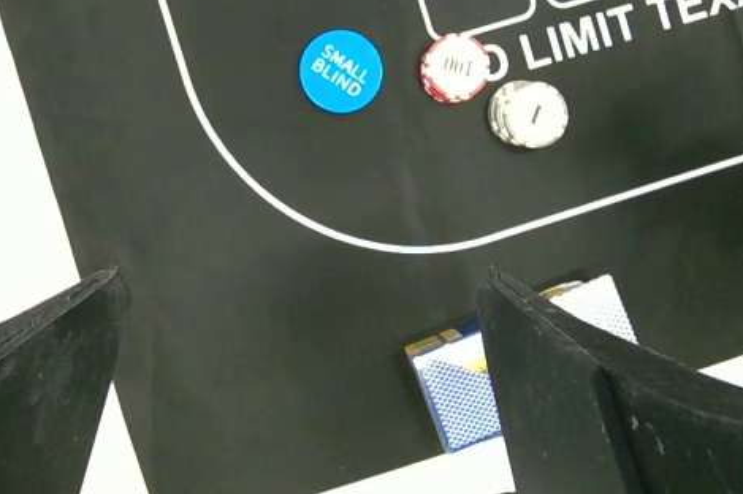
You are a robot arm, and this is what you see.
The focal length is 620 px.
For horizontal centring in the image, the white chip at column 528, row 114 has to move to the left.
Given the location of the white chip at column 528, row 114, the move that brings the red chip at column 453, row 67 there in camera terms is 5 centimeters to the right, 3 centimeters down and 0 centimeters back.
